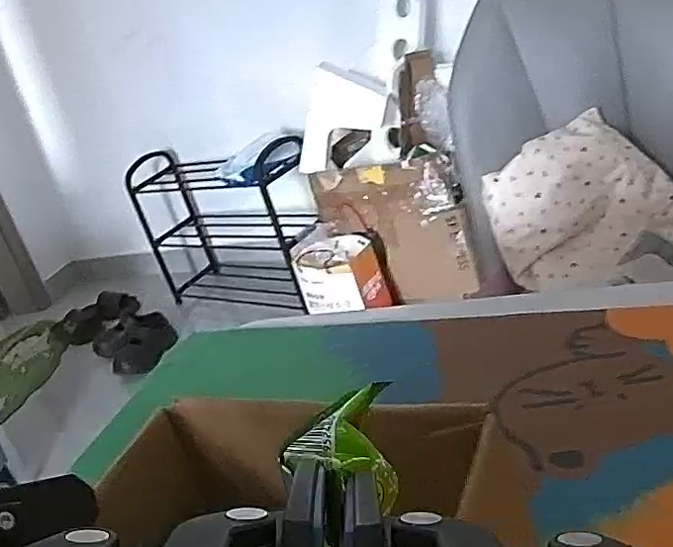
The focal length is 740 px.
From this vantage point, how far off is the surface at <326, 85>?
183.8 cm

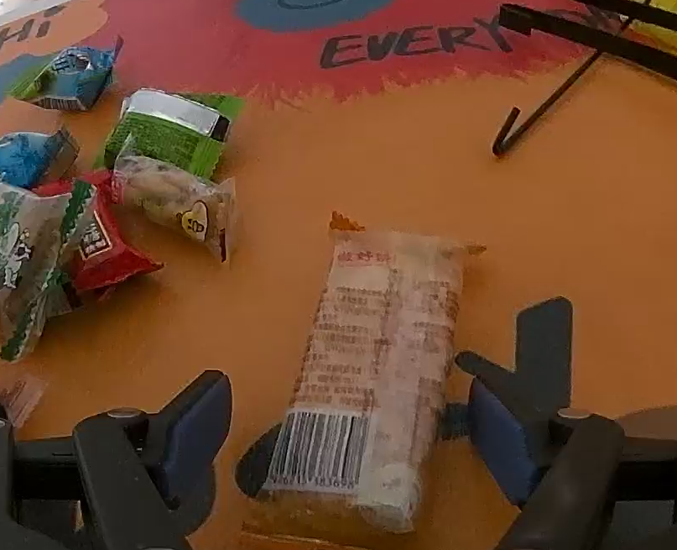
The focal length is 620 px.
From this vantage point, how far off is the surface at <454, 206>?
21.8 cm

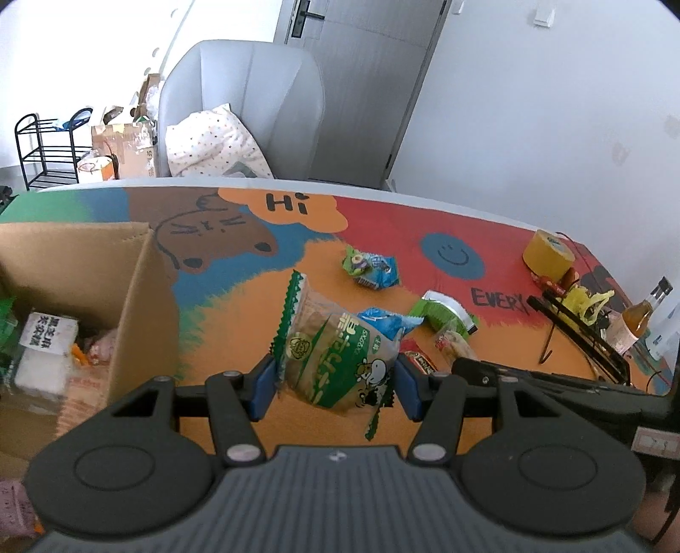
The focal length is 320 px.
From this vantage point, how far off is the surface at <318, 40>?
133.3 cm

